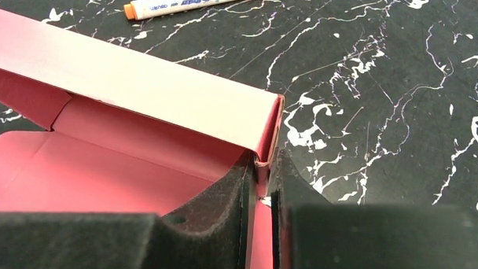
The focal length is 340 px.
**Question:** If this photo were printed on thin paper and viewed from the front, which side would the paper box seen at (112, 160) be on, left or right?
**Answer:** left

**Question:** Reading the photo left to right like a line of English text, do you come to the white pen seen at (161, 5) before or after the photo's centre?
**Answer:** before

